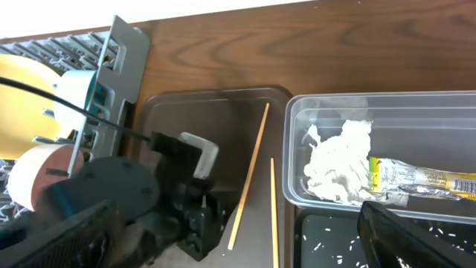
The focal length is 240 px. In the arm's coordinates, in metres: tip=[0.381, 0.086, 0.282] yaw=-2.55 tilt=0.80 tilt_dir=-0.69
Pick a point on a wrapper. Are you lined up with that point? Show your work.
Wrapper: at (416, 179)
Going straight down, the gripper lands at: (290, 217)
Offset right in the image ≈ 0.160 m
Offset up in the image ≈ 0.048 m
Image right, in the arm's axes = (cos(yaw), sin(yaw)) = (cos(-2.55), sin(-2.55)) = (-0.830, -0.558)
Image up, in the arm's axes = (-sin(yaw), cos(yaw)) = (0.558, -0.830)
Move = offset right × image right + offset up × image up = 0.160 × (-0.830, -0.558) + 0.048 × (0.558, -0.830) = (-0.106, -0.129) m
New position = tip + move = (0.381, 0.086) + (-0.106, -0.129) = (0.275, -0.043) m
Length of the move = √((-0.106)² + (-0.129)²) = 0.167 m
Lined up (within 0.02 m)? 0.167 ≥ 0.02, so no
